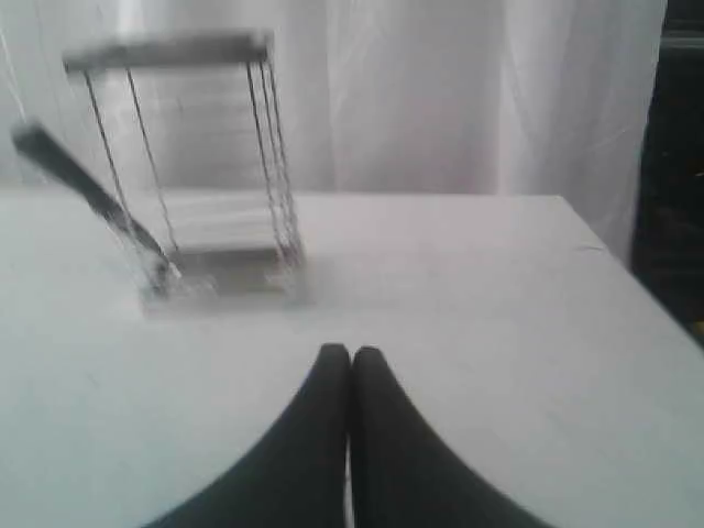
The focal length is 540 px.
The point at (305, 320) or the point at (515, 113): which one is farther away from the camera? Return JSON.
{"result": "point at (515, 113)"}
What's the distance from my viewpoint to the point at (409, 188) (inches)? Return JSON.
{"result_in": 30.4}
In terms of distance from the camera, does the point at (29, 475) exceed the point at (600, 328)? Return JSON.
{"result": false}
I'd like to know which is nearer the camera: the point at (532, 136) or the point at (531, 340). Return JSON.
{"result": "point at (531, 340)"}
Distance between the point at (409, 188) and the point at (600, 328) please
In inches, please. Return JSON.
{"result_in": 15.1}
